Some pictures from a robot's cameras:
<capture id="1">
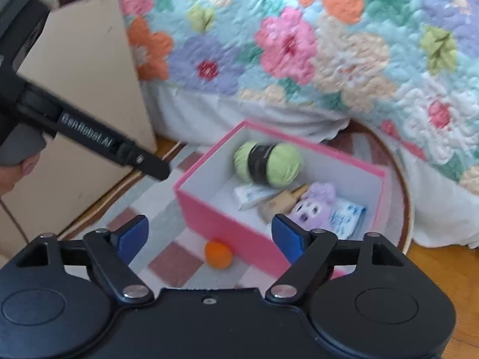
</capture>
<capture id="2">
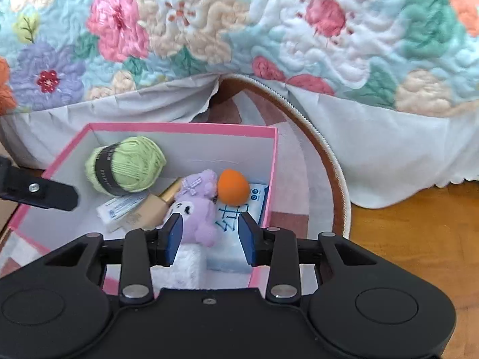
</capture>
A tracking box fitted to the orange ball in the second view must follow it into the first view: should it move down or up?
down
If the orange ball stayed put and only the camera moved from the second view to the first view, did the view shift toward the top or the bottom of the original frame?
the top
